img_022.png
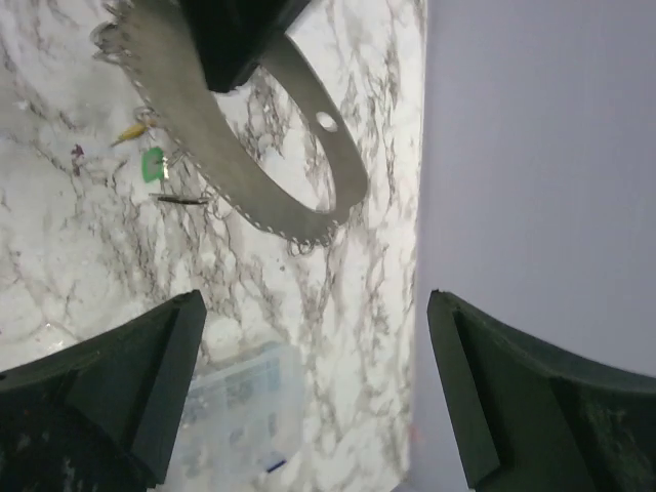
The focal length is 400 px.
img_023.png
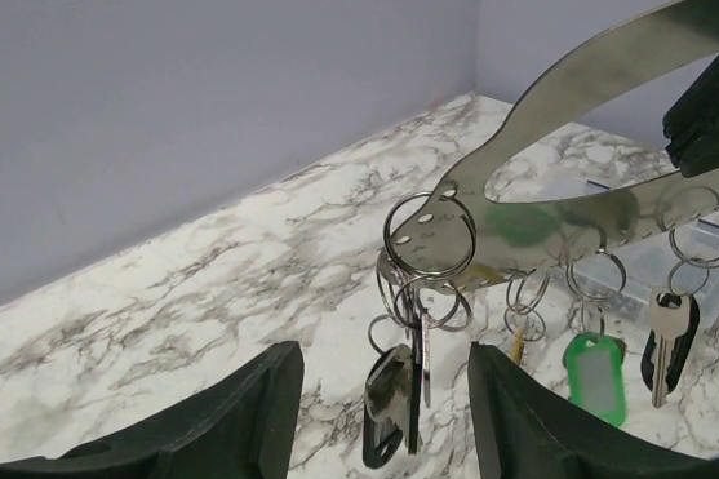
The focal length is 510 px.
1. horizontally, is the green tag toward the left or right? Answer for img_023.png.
right
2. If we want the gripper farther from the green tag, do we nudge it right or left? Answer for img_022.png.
right
